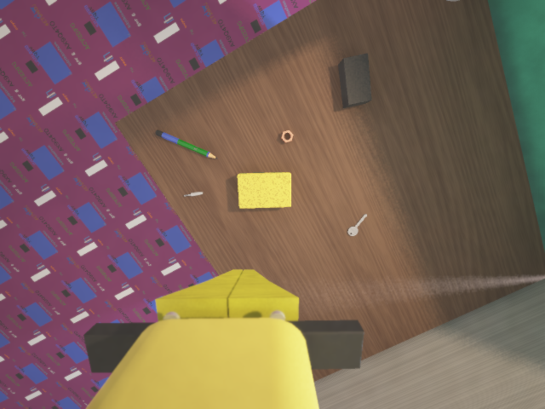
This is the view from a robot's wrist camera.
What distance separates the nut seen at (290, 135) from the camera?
Roughly 37.1 cm.
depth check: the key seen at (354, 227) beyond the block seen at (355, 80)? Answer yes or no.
Yes.
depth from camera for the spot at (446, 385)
Roughly 41.0 cm.
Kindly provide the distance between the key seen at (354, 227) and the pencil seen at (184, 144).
Roughly 36.9 cm.
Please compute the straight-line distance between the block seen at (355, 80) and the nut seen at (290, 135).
Roughly 13.6 cm.
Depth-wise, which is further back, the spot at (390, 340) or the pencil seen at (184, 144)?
The spot at (390, 340).
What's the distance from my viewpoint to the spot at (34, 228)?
Roughly 115.9 cm.
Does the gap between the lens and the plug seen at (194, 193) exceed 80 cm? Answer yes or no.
No.
